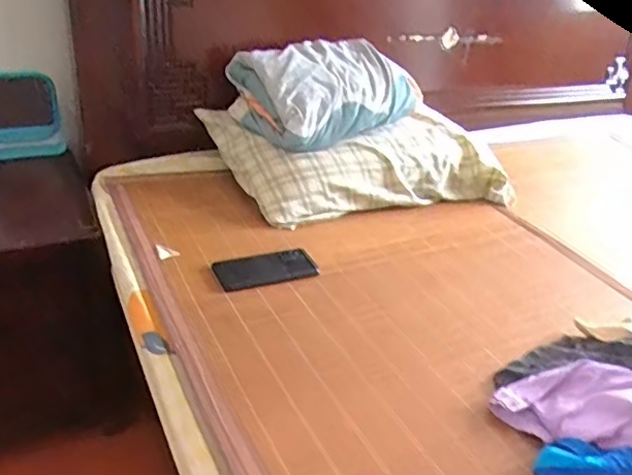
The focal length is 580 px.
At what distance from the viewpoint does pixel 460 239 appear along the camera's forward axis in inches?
42.24

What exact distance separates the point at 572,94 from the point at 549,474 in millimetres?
1384

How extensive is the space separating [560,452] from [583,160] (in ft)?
3.471

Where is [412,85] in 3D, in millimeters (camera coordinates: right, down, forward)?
(199, -314, 1194)

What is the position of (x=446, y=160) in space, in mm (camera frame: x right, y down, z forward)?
(269, -158, 1193)

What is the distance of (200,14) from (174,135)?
25.5 cm

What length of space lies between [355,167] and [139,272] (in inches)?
17.88

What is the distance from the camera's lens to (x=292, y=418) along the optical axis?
66.7 cm

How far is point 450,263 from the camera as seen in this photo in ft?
3.256

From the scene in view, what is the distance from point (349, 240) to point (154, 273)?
34.5cm

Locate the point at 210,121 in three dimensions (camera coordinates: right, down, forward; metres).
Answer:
(-0.223, -0.244, 1.220)

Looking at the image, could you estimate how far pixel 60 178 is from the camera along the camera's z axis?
3.993 ft

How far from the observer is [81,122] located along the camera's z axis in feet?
3.898

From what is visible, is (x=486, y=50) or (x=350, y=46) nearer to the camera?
(x=350, y=46)

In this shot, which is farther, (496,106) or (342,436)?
(496,106)

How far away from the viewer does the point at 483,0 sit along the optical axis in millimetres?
1539

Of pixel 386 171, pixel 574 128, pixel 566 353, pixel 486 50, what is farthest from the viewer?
pixel 574 128

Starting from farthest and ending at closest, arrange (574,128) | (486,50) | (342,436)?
(574,128)
(486,50)
(342,436)

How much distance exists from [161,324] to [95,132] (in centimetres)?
59.9

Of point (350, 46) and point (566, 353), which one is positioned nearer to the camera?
point (566, 353)

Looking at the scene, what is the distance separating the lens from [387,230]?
1.073 metres

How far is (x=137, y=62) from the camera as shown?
1.133 meters

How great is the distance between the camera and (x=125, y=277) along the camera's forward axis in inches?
34.30
